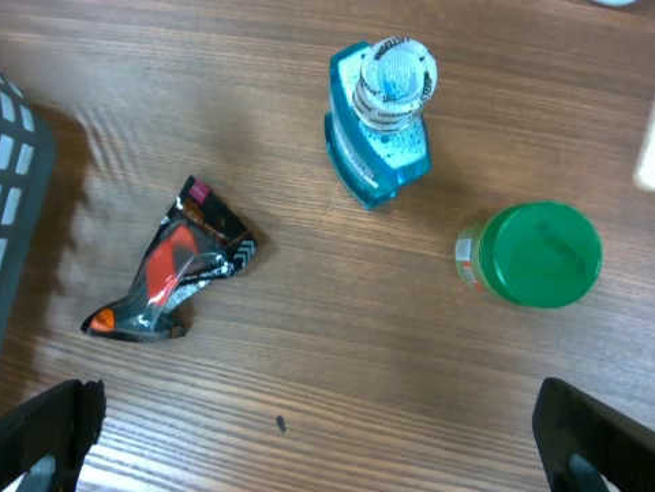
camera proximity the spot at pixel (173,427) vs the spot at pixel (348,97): the spot at pixel (348,97)
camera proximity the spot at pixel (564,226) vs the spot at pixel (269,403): the spot at pixel (564,226)
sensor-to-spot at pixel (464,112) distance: 35.4 centimetres
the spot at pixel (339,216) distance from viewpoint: 35.1 centimetres
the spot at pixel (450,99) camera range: 35.4 centimetres
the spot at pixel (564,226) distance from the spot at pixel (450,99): 14.3 centimetres
